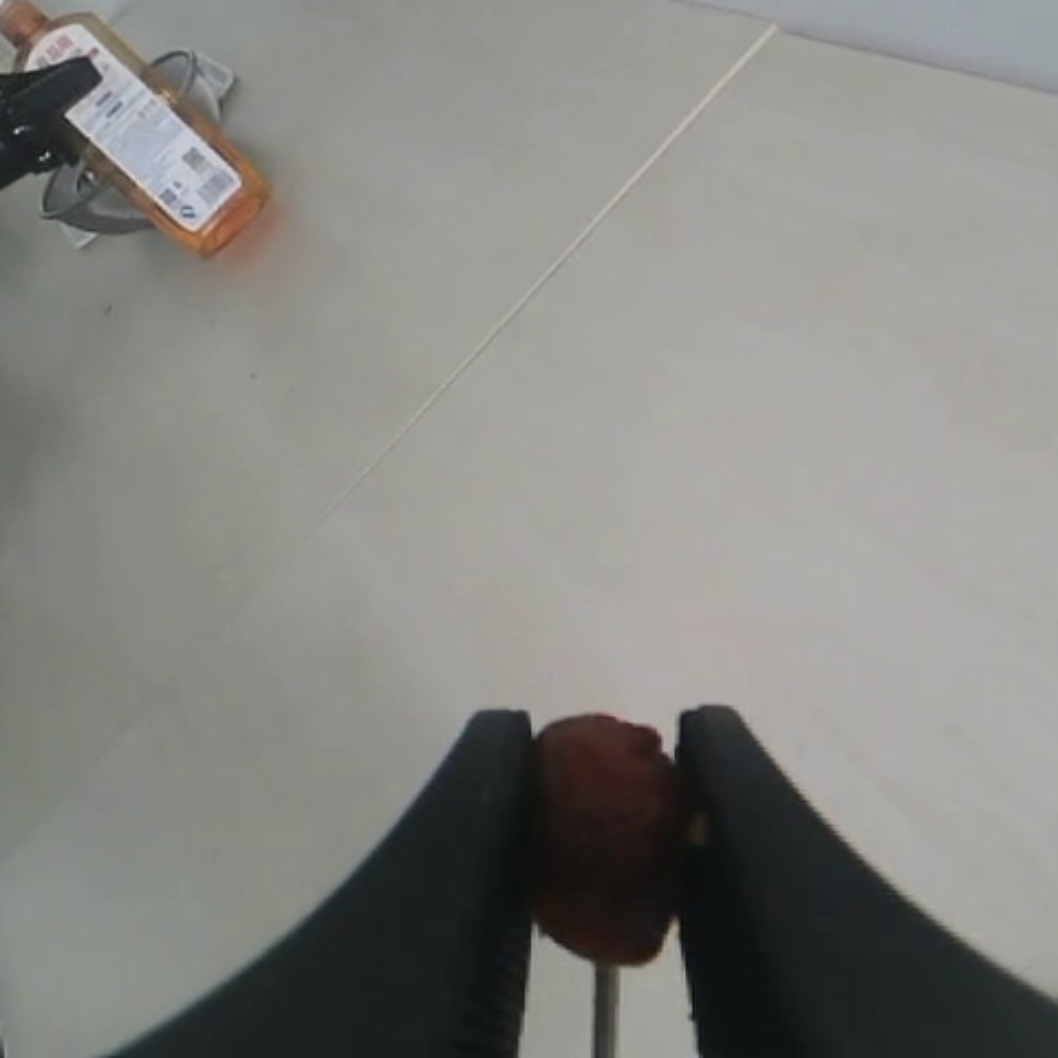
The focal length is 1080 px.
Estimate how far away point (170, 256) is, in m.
1.038
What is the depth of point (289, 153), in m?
1.003
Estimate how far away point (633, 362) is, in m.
0.574
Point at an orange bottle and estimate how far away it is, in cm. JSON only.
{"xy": [144, 137], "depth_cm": 89.8}
